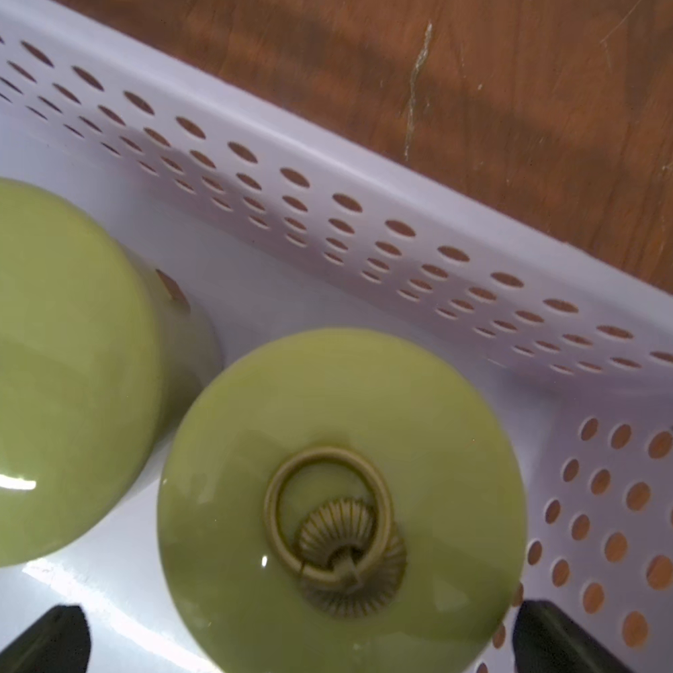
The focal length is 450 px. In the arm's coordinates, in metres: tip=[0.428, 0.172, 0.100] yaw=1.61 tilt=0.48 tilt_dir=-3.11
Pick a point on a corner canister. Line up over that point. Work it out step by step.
Corner canister: pixel (343, 468)
Where the gripper would land: (309, 633)
Offset right in the picture ≈ 0.006 m
Offset up in the picture ≈ 0.035 m
Picture right, in the arm's axes = (cos(yaw), sin(yaw)) = (cos(1.61), sin(1.61)) = (-0.039, 0.999)
Picture up, in the arm's axes = (-sin(yaw), cos(yaw)) = (-0.999, -0.039)
Move = offset right × picture right + offset up × picture up = 0.006 × (-0.039, 0.999) + 0.035 × (-0.999, -0.039) = (-0.035, 0.005) m
New position = tip + move = (0.428, 0.172) + (-0.035, 0.005) = (0.393, 0.177) m
Length of the move = √((-0.035)² + 0.005²) = 0.035 m
Lined up to begin with (within 0.02 m)? 0.035 ≥ 0.02, so no
